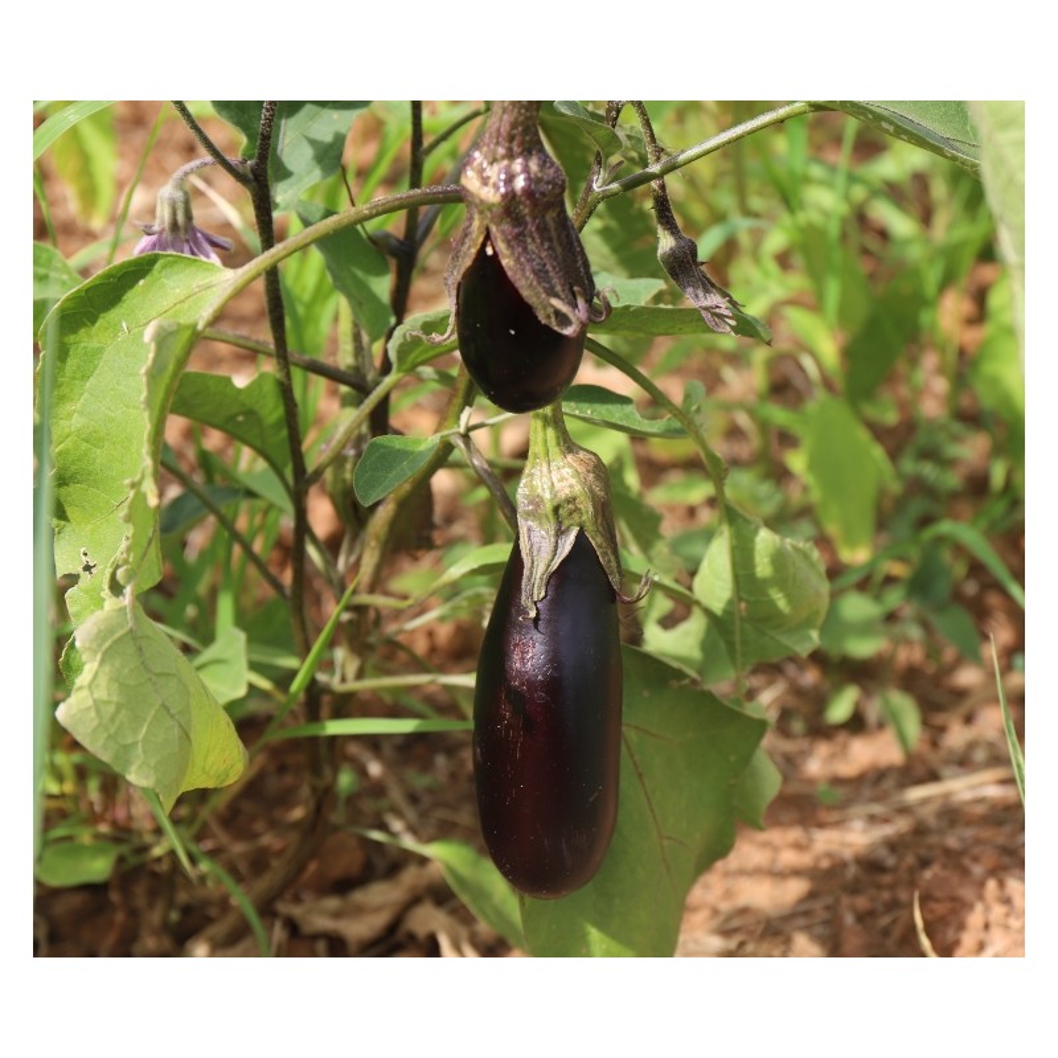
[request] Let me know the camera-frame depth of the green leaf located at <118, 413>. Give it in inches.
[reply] 32.5
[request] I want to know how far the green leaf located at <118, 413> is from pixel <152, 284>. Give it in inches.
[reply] 2.1
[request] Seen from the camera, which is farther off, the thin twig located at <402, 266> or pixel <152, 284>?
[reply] thin twig located at <402, 266>
